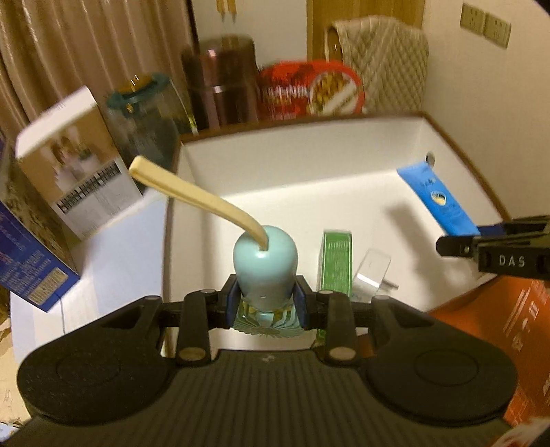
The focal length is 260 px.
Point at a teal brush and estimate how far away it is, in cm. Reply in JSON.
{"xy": [265, 264], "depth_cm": 11.2}
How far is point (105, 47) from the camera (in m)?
0.762
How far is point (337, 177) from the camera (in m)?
0.382
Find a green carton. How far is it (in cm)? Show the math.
Position in the image: (335, 264)
Opposite edges: (319, 261), (352, 263)
Span in pixels = √((352 − 319)² + (263 − 261)²) = 33 px
Actual span ≈ 3.3 cm
Depth = focal length × actual span ÷ span in pixels = 260 × 3.3 ÷ 33 = 26.0 cm
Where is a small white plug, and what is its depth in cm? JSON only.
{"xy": [373, 275], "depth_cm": 22.8}
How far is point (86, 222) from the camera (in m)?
0.326
